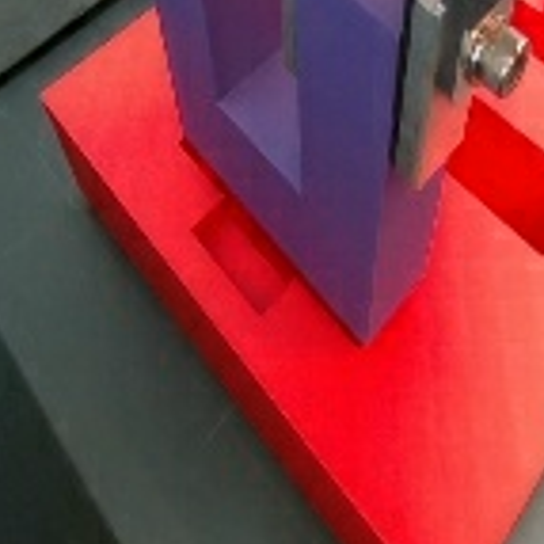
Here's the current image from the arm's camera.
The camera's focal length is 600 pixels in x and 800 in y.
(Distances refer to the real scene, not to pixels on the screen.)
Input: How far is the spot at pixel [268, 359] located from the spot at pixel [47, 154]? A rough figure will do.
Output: About 187 mm.
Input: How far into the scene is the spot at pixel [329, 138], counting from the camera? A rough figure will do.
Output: About 154 mm.
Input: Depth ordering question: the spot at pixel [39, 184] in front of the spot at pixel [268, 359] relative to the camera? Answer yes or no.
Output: No.
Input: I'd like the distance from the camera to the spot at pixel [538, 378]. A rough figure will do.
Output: About 192 mm.
